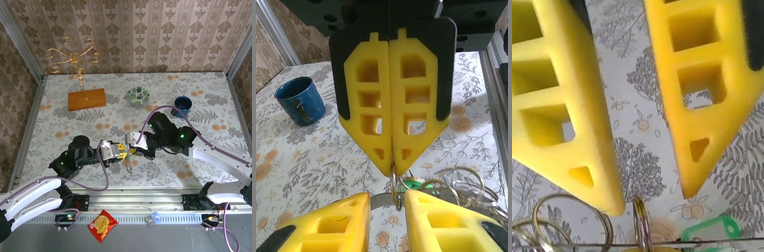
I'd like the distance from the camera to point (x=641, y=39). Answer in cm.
34.7 centimeters

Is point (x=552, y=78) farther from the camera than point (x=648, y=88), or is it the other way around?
Point (x=648, y=88)

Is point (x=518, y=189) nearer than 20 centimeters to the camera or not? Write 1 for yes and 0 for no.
0

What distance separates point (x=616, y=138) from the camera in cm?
30.7 centimeters

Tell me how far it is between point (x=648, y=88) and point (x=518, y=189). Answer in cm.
13.5 centimeters

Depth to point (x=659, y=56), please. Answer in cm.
8.0 centimeters

